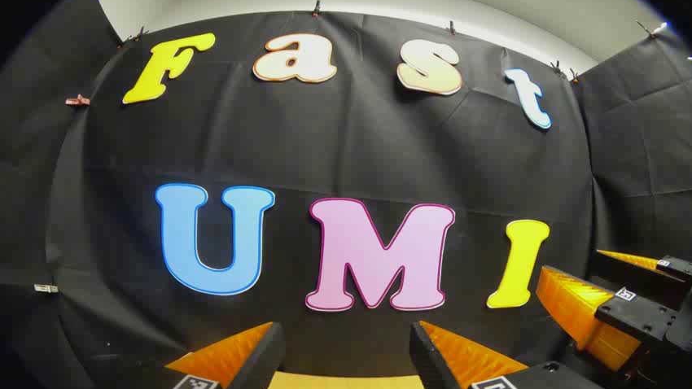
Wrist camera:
<question>What's the camera's distance to the point at 141,155?</question>
<answer>57.6 centimetres</answer>
<question>What's the camera's distance to the point at 189,242?</question>
<answer>56.7 centimetres</answer>
<question>What's the camera's distance to the point at 233,86?</question>
<answer>63.1 centimetres</answer>
<question>What's the camera's distance to the point at 237,361?</question>
<answer>9.0 centimetres</answer>
<question>What's the camera's distance to the point at 501,153?</question>
<answer>64.6 centimetres</answer>
<question>What's the camera's distance to the point at 354,59?</question>
<answer>66.4 centimetres</answer>
